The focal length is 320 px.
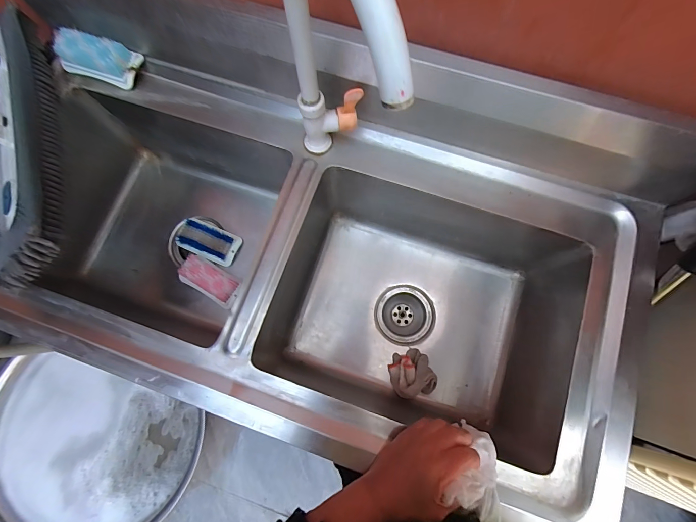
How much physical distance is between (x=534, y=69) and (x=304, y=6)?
10.67 inches

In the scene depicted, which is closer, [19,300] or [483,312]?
[19,300]

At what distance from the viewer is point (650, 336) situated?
0.458 metres

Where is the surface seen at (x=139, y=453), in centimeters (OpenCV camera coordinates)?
(-65.5, 60.5, 101.4)

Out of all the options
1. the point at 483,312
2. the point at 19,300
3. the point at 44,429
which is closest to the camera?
the point at 19,300

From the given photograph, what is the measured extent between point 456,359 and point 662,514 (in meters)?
1.199

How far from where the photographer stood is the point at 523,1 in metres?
0.319

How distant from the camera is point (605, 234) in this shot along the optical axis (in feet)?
1.483

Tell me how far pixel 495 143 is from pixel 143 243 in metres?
0.708

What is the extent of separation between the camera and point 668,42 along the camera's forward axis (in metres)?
0.321

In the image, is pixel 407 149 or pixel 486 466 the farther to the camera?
pixel 407 149

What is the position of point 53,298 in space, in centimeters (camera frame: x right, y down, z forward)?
(-42.3, 5.4, 46.4)

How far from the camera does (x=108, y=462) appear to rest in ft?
3.331

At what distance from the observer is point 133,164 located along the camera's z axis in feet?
2.312

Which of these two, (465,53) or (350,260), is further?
(350,260)

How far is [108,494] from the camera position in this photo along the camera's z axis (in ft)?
3.263

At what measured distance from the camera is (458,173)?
0.479 m

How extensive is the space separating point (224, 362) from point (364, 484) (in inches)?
8.88

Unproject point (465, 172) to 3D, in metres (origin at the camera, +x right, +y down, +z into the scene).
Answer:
(0.174, -0.130, 0.478)

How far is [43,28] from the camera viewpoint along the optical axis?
537 mm

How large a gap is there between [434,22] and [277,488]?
1336mm

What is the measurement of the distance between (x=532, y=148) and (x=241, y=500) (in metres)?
1.330

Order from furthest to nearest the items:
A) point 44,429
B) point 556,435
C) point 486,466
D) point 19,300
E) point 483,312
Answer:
point 44,429 → point 483,312 → point 19,300 → point 556,435 → point 486,466
